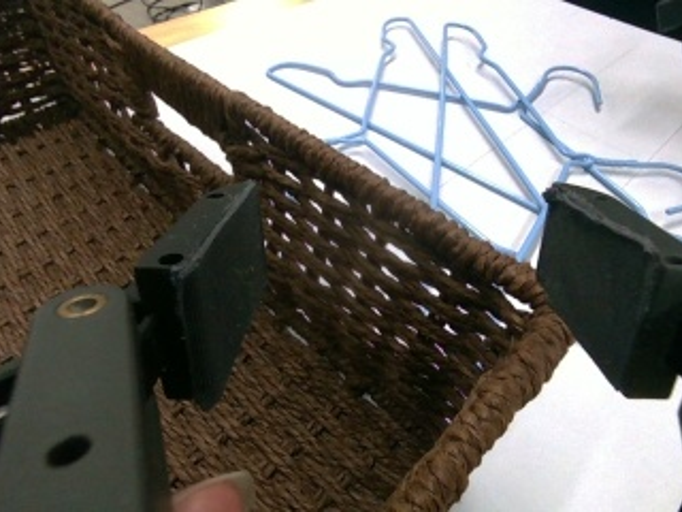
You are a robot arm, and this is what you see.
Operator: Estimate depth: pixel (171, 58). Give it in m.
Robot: 0.205 m
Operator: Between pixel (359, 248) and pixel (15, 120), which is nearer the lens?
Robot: Pixel (359, 248)
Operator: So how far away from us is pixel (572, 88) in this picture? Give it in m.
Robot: 0.414 m
